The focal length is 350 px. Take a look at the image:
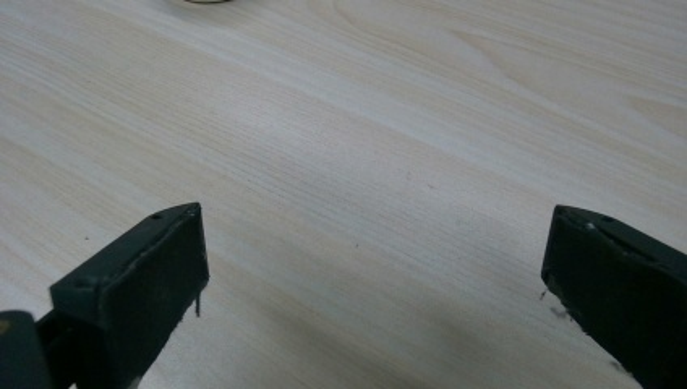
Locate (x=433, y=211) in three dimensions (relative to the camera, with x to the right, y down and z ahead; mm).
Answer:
(35, 7, 137)

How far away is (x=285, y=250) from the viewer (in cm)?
13.2

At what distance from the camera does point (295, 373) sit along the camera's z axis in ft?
0.38

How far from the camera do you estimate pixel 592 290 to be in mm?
76

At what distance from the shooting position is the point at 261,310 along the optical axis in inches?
4.83

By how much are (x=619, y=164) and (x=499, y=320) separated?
0.284 ft

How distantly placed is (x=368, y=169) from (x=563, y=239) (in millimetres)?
78

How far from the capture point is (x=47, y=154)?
0.497ft

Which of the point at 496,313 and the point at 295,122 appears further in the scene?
the point at 295,122

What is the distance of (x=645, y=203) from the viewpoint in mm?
137

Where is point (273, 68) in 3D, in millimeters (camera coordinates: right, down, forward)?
(-34, -61, 170)

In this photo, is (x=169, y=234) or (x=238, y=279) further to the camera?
(x=238, y=279)

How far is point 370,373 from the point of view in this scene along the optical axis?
0.11 metres

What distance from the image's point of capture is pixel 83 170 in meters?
0.15

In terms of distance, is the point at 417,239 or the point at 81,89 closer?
the point at 417,239

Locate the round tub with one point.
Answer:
(203, 2)

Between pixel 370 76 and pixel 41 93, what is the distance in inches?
6.16

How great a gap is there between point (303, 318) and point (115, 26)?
0.591 feet
